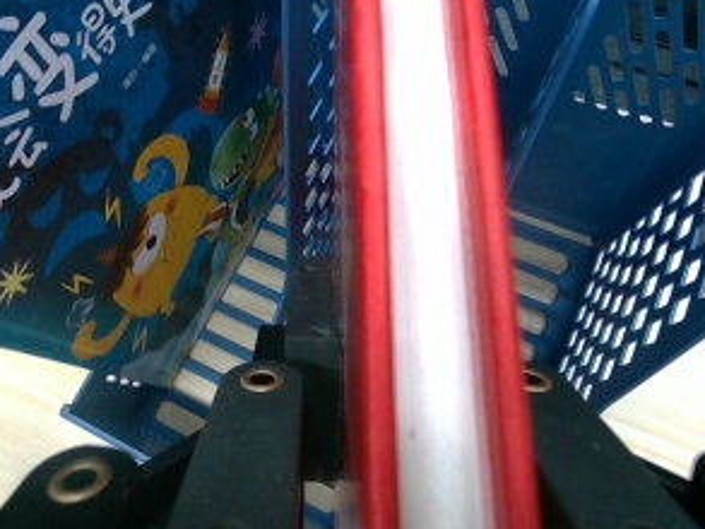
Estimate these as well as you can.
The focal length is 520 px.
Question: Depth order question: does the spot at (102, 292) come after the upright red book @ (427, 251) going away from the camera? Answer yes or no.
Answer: Yes

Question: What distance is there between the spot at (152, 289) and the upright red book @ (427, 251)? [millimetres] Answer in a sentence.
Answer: The segment joining the spot at (152, 289) and the upright red book @ (427, 251) has a length of 255 millimetres.

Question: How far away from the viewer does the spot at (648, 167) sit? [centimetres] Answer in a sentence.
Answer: The range from the camera to the spot at (648, 167) is 29.9 centimetres.

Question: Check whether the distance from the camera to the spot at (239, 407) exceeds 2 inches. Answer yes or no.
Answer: Yes

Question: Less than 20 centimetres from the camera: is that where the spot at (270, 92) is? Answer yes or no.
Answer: No

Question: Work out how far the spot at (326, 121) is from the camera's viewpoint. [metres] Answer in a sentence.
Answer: The spot at (326, 121) lies at roughly 0.234 metres from the camera.

